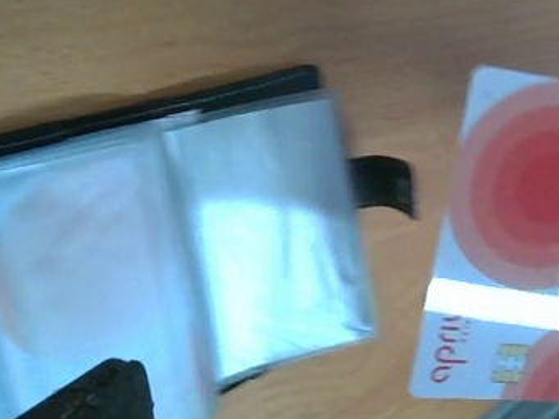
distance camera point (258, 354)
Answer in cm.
22.9 cm
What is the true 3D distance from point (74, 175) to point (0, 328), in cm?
4.1 cm
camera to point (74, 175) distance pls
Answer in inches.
6.9 in
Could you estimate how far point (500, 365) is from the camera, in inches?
6.4 in
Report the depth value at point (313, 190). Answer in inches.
8.7 in
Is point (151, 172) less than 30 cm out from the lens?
yep
